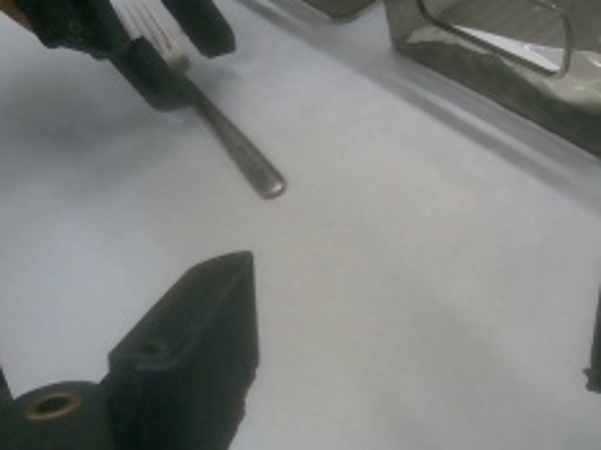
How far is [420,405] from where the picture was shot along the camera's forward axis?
0.589ft

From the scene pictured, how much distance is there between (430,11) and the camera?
0.848ft

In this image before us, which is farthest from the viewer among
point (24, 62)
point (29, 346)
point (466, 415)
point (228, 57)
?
point (24, 62)

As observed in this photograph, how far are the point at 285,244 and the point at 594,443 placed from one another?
0.140 meters

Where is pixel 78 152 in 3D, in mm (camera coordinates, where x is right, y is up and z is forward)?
(-119, 39, 321)

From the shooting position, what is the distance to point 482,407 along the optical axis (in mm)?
173

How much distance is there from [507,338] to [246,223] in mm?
124

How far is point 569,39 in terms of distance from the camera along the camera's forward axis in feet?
0.649

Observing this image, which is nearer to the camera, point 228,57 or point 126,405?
point 126,405

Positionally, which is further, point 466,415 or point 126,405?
point 466,415

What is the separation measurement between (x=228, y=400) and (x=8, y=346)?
0.644ft

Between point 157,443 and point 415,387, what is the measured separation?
13.1 cm

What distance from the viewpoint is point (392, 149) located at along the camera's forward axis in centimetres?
25.9

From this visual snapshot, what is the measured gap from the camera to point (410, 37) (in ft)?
0.933

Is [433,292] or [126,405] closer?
[126,405]

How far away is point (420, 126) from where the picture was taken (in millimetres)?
264

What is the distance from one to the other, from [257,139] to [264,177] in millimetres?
32

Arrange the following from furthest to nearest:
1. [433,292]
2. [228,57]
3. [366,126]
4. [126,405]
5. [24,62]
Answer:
[24,62] > [228,57] > [366,126] > [433,292] > [126,405]

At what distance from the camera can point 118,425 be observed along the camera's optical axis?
6.9cm

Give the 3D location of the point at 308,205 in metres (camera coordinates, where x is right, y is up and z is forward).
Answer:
(0.004, 0.008, 0.251)

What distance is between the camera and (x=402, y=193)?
9.47 inches

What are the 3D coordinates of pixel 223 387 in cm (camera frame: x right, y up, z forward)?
(-1.1, -2.4, 8.3)

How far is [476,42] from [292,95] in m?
0.103
